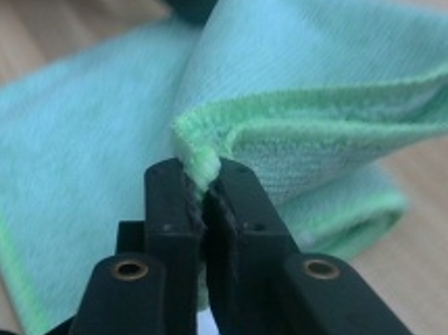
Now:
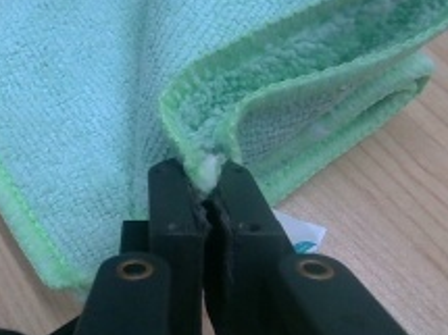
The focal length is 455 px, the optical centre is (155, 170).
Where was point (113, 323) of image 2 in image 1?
on the gripper
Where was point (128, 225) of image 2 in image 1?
on the gripper
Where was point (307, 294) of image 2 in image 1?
on the gripper
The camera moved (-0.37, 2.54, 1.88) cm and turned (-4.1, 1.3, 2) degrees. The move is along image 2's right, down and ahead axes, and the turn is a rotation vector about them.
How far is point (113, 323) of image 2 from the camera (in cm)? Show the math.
Match in image 1: it moves with the camera, so can't triangulate
Depth ≈ 5.9 cm
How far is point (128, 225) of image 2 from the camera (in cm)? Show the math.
Match in image 1: it moves with the camera, so can't triangulate
Depth ≈ 8.5 cm
